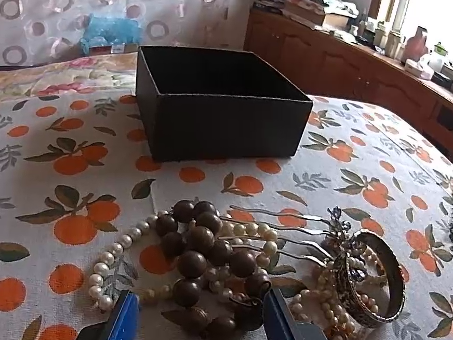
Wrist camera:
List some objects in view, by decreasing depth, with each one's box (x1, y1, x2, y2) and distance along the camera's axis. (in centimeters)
blue plastic bag: [80, 15, 141, 55]; 168.7 cm
pink bottle: [401, 26, 429, 64]; 116.9 cm
black box: [136, 46, 313, 162]; 21.1 cm

